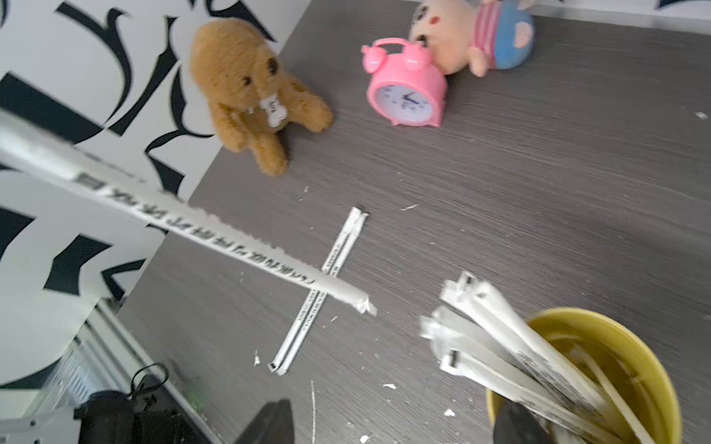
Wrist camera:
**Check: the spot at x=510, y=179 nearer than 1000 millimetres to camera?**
yes

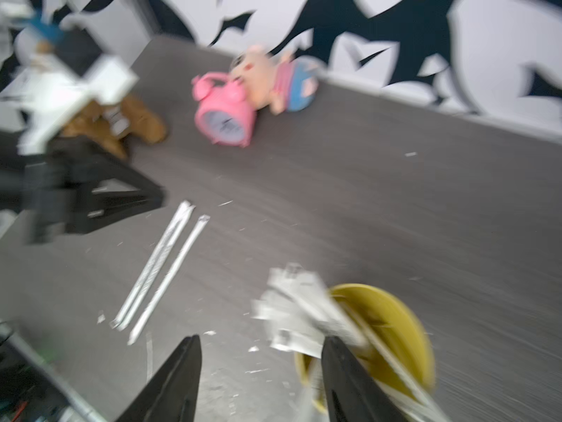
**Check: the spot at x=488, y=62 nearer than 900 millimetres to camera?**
yes

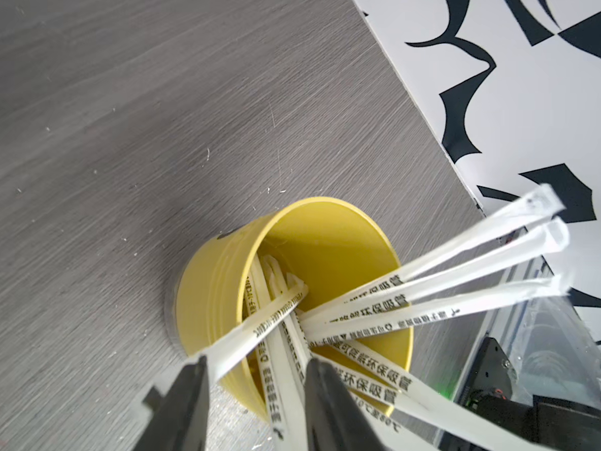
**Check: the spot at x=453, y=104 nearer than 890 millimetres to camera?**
yes

